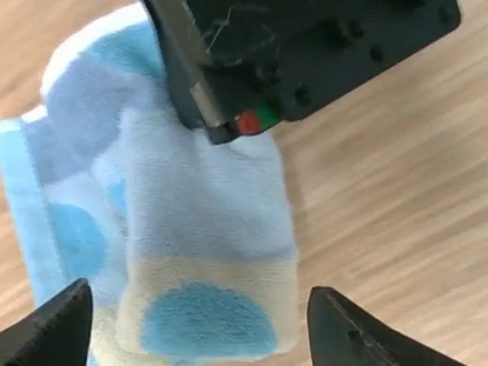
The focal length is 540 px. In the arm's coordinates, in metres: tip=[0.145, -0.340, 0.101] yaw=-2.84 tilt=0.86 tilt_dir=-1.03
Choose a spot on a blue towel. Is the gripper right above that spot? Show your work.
Blue towel: at (173, 223)
Going straight down, the gripper lands at: (233, 280)
Gap right in the picture: about -0.019 m
Gap up in the picture: about 0.020 m
Picture right, in the arm's axes = (cos(yaw), sin(yaw)) = (cos(-2.84), sin(-2.84)) = (-0.955, -0.297)
Picture up, in the arm's axes = (-sin(yaw), cos(yaw)) = (0.297, -0.955)
Move = gap right * picture right + gap up * picture up = -0.019 * (-0.955, -0.297) + 0.020 * (0.297, -0.955) = (0.024, -0.013) m
Goal = tip + move = (0.145, -0.340) + (0.024, -0.013) = (0.169, -0.353) m
Distance to move = sqrt(0.024^2 + (-0.013)^2) = 0.027 m
Lined up (within 0.02 m)? 0.027 >= 0.02, so no
